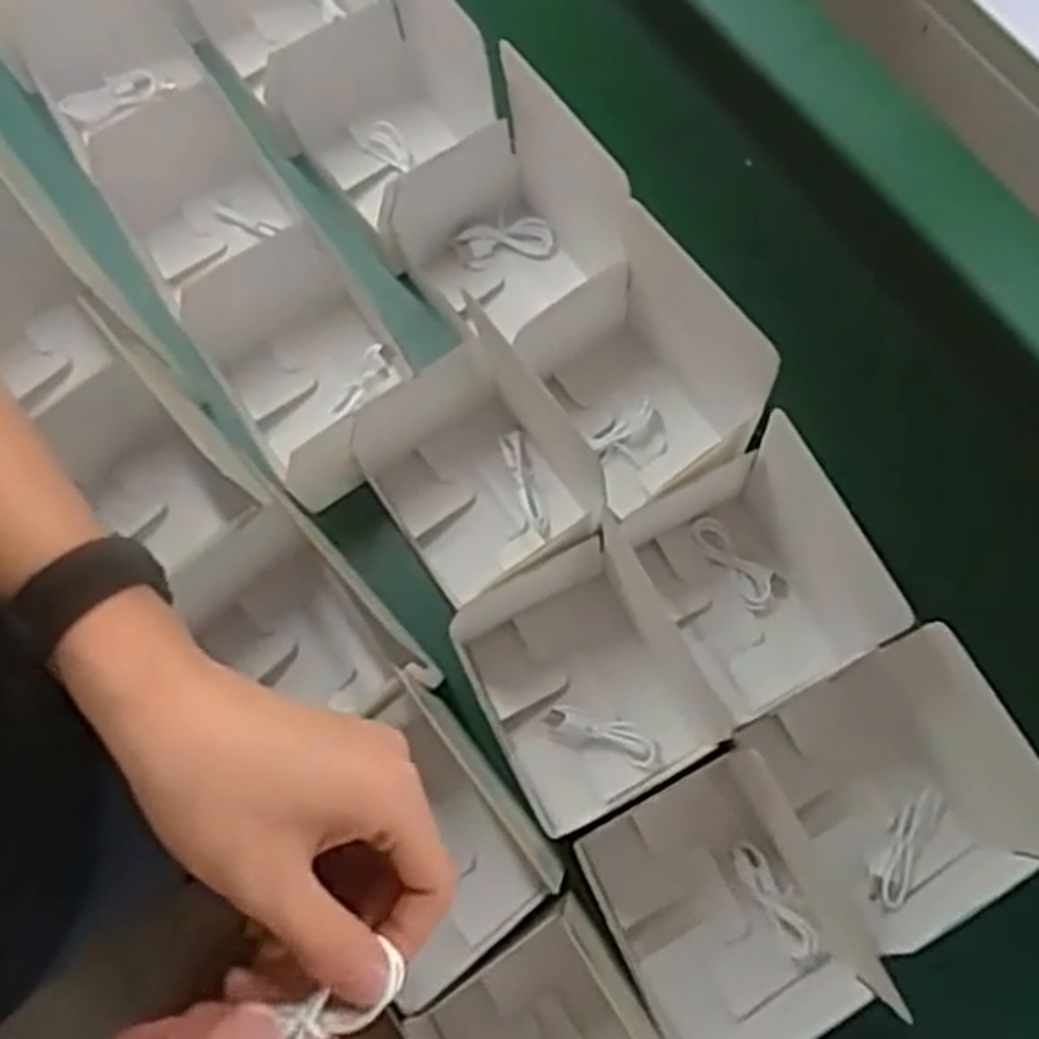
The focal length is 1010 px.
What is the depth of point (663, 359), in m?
0.628
